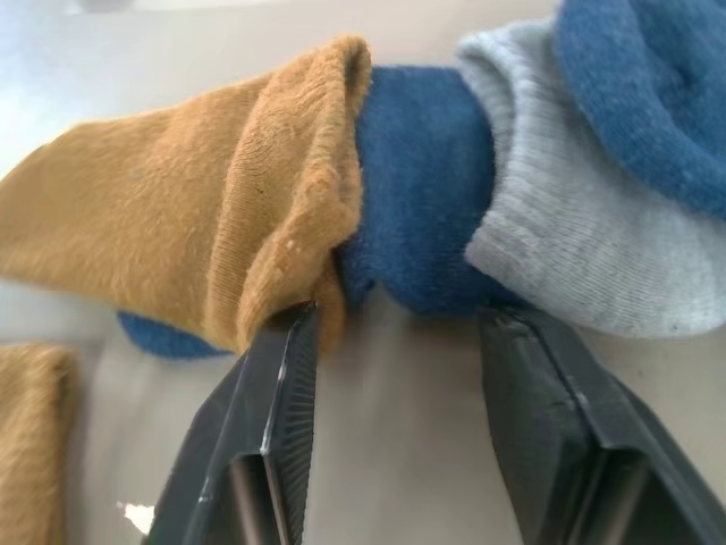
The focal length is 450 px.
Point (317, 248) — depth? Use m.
0.086 meters.

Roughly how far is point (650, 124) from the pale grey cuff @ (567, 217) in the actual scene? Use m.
0.019 meters.

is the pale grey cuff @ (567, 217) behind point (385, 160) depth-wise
Nope.

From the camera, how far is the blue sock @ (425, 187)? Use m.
0.099 meters.

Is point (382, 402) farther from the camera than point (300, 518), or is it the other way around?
Point (382, 402).

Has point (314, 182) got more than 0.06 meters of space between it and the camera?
Yep.

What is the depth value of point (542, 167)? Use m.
0.082 meters.

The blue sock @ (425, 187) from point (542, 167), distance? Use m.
0.025 meters.

